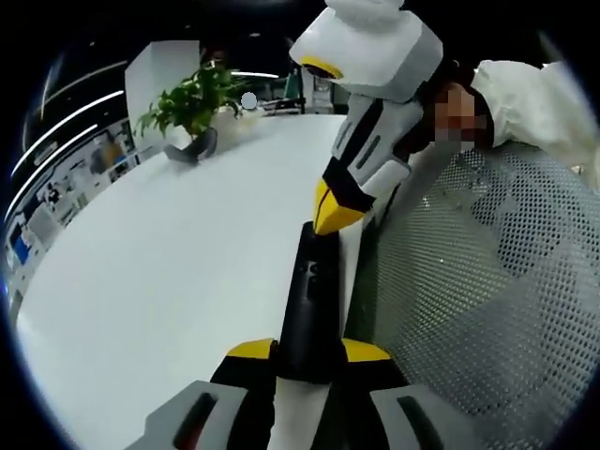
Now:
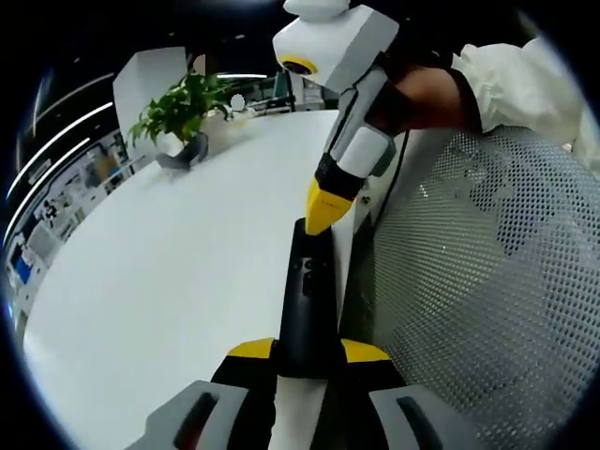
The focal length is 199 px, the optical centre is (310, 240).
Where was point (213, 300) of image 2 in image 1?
[215, 297]
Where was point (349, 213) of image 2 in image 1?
[359, 221]
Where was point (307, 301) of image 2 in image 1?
[311, 305]
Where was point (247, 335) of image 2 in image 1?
[248, 334]
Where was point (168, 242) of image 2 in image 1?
[172, 235]
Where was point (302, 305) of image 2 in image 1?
[305, 308]
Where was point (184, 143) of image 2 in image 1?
[192, 137]
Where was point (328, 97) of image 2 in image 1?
[337, 102]
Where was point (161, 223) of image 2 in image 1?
[166, 216]
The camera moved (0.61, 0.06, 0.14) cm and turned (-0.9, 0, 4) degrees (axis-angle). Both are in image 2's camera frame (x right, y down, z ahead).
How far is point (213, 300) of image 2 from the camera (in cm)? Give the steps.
Same point in image 1: (215, 297)
Lens distortion: too large to triangulate
Depth ≈ 15.1 cm
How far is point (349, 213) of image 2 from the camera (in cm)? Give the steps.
Same point in image 1: (359, 221)
Lens distortion: small
With the camera's turn undone = (359, 221) rotated by (0.9, 0, -4) degrees = (358, 214)
Shift in x = 358 - 349 = 9 px, too small to triangulate
Depth ≈ 22.3 cm
